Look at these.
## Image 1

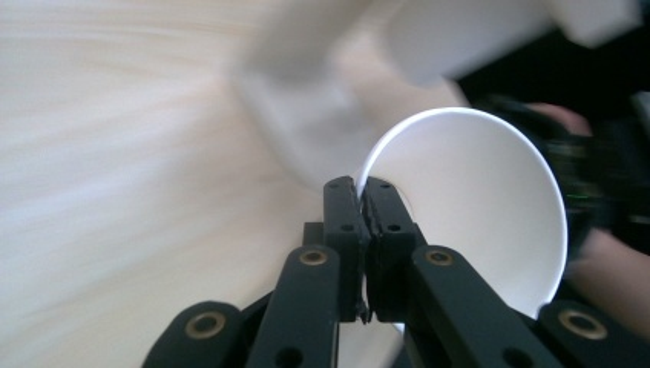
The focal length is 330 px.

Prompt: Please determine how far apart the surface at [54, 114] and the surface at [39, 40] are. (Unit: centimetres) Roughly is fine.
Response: 4

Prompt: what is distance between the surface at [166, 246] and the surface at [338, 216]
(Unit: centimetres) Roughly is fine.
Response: 12

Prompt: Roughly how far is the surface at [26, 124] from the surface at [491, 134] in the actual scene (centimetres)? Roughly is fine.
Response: 21

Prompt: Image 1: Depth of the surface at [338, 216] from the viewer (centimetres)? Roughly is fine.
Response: 9

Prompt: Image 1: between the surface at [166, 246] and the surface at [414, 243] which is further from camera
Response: surface at [166, 246]

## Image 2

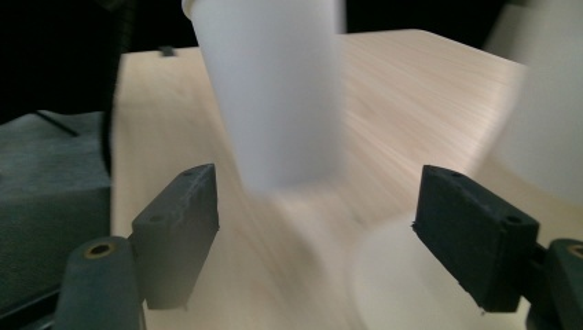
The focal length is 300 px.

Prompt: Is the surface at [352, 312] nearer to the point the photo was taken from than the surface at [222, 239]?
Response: Yes

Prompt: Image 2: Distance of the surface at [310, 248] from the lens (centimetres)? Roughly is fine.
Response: 19

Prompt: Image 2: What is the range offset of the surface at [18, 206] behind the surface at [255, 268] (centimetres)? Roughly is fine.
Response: 9

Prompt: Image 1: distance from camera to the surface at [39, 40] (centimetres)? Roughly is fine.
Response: 17

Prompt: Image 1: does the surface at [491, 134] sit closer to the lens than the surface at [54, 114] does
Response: Yes

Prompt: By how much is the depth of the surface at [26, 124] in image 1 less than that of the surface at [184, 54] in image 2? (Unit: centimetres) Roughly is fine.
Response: 30

